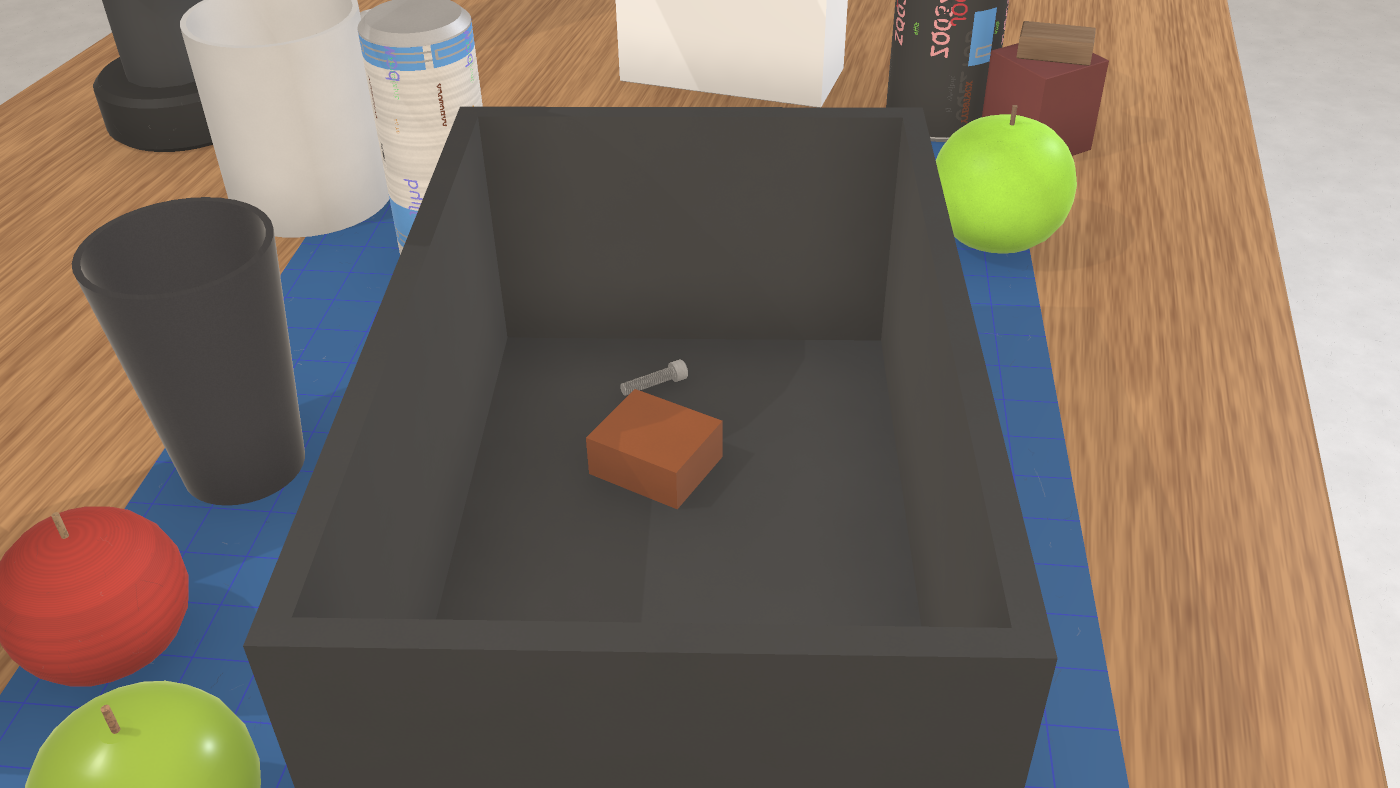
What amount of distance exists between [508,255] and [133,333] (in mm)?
175

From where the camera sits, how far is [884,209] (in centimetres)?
55.9

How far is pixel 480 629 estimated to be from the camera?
31.3 cm

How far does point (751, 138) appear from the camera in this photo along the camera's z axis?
53.9 cm

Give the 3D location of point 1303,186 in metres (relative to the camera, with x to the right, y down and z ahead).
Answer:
(1.075, -0.370, 2.232)

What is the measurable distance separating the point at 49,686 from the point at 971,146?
0.47m

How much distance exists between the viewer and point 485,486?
0.53 m

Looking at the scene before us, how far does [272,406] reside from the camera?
504 mm

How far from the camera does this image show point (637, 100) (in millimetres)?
820

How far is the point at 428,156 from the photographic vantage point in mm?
607

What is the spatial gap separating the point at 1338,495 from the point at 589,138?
139.8 cm

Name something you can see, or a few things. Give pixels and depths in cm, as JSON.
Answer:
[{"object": "cup", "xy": [202, 339], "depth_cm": 46.3}]

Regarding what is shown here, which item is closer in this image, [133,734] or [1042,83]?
[133,734]

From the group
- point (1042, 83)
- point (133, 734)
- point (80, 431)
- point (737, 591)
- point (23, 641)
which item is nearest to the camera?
point (133, 734)

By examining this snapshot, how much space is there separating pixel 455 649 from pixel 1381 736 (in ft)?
4.31

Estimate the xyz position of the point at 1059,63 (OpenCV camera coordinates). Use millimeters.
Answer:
(206, -190, 720)

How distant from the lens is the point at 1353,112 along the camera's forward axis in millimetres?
2456

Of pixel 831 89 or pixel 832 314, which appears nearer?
pixel 832 314
